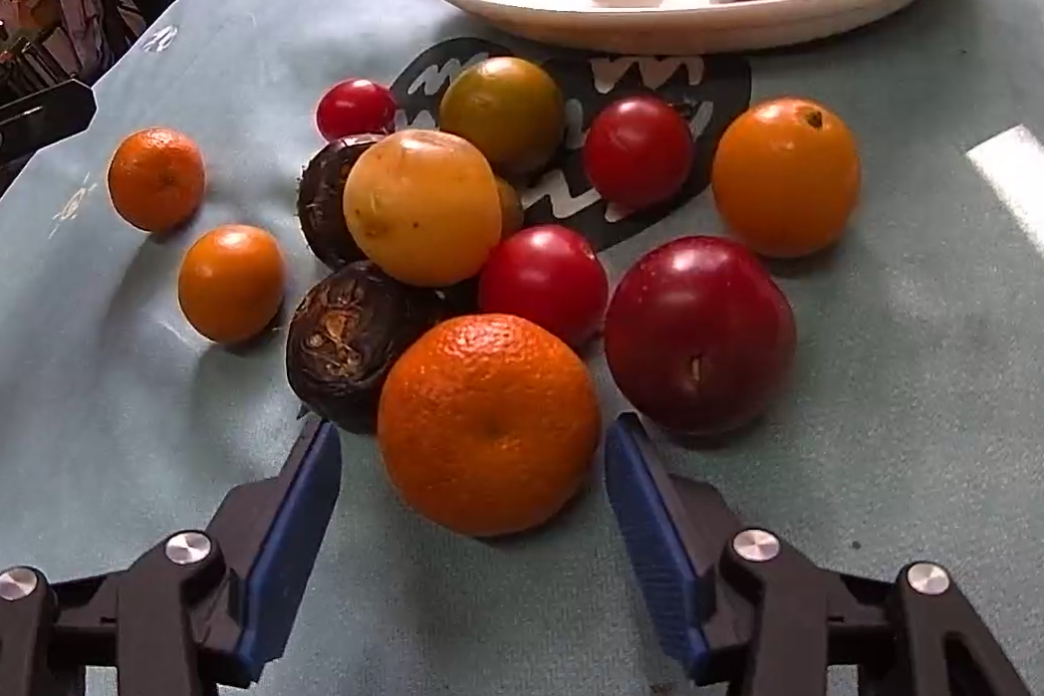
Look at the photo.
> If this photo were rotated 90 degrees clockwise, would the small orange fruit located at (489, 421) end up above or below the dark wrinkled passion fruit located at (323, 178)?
below
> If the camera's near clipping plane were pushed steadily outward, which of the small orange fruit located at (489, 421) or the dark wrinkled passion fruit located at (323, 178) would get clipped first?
the small orange fruit
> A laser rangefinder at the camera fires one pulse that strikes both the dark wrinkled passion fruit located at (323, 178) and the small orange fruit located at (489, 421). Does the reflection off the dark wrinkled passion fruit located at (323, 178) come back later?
yes
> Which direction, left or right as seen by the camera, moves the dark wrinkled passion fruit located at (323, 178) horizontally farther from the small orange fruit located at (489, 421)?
left
